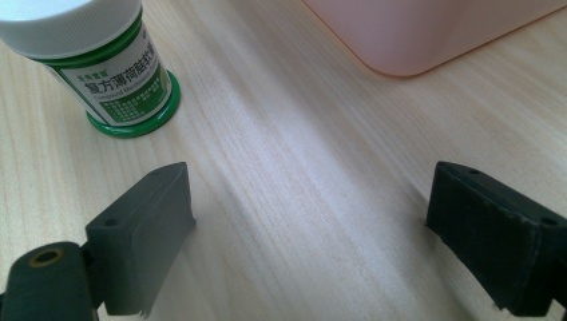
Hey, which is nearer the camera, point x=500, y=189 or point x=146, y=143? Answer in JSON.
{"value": "point x=500, y=189"}
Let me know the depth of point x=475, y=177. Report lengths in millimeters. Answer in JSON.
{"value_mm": 73}
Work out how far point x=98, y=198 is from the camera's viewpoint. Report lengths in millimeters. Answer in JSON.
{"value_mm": 108}
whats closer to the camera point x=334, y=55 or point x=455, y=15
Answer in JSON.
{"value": "point x=455, y=15"}
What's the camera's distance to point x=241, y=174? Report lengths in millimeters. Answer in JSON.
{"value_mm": 111}
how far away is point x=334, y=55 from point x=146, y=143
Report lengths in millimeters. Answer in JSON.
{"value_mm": 94}
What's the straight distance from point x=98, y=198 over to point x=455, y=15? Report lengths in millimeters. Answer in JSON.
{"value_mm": 149}
